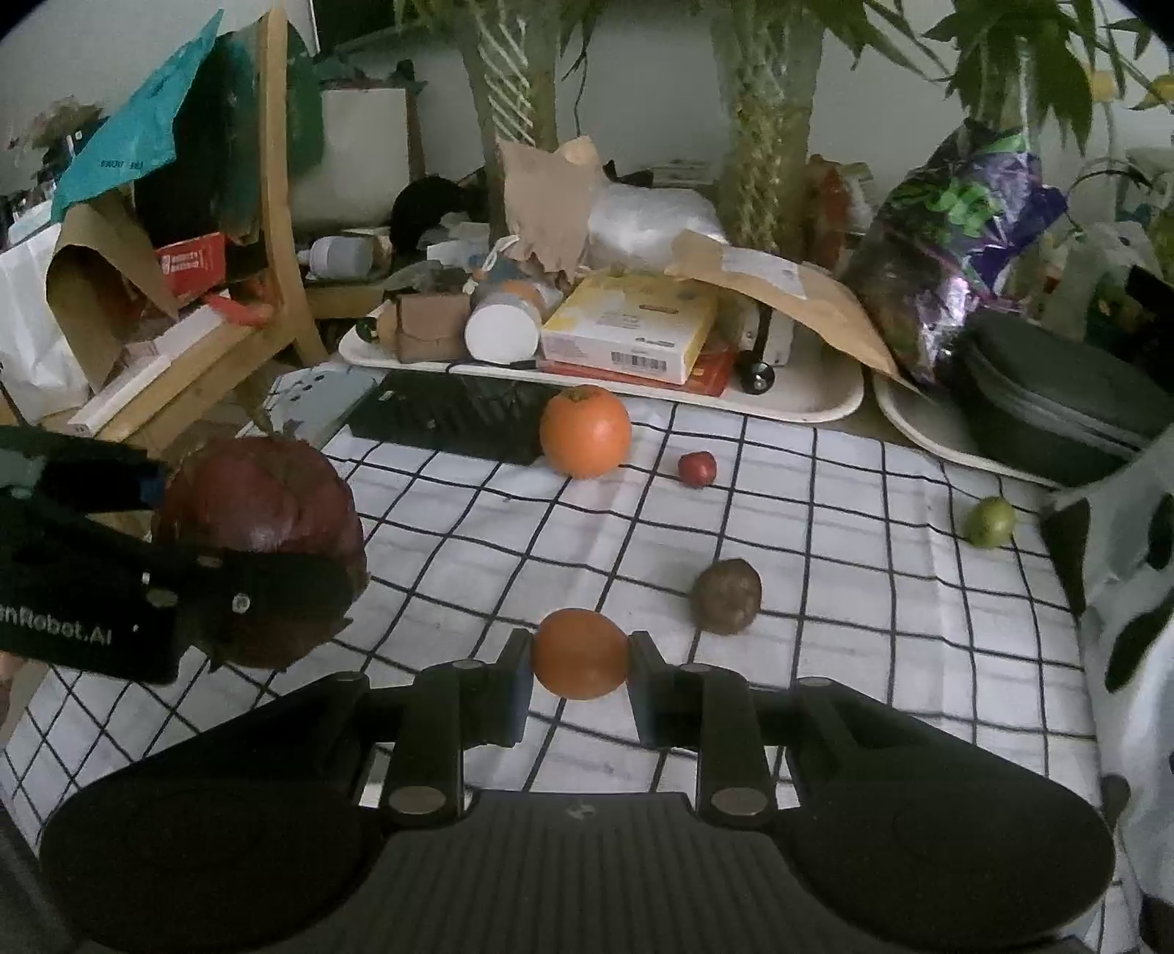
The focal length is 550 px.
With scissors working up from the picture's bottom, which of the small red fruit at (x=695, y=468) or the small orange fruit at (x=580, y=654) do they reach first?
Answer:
the small orange fruit
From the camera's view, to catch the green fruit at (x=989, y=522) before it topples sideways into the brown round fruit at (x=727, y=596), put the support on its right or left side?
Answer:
left
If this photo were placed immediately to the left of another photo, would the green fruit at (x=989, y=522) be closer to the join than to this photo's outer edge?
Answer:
yes
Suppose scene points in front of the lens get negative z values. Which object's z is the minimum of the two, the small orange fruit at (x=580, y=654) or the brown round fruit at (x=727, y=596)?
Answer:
the brown round fruit
